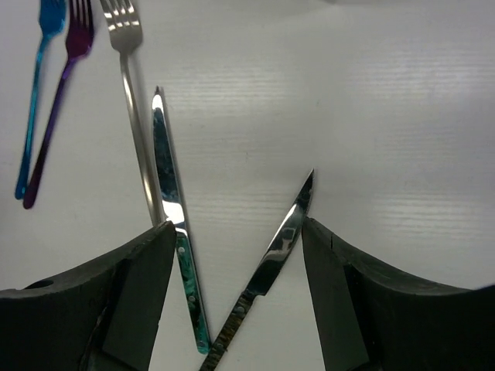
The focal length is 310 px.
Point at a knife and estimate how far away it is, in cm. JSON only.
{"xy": [281, 246], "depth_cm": 24.3}
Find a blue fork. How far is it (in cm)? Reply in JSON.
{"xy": [50, 27], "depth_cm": 24.7}
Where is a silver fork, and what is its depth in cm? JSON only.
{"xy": [121, 13], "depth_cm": 23.1}
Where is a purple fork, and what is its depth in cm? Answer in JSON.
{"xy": [78, 42], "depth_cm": 24.3}
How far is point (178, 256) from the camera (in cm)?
26.1
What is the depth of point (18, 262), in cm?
32.1
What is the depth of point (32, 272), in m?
0.32
